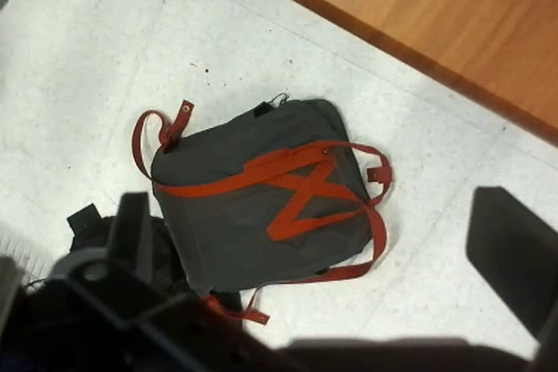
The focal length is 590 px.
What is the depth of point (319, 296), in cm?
110.9
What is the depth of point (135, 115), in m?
1.142
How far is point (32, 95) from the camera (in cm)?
123.0
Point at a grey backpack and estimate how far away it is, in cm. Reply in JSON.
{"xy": [268, 210], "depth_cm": 97.7}
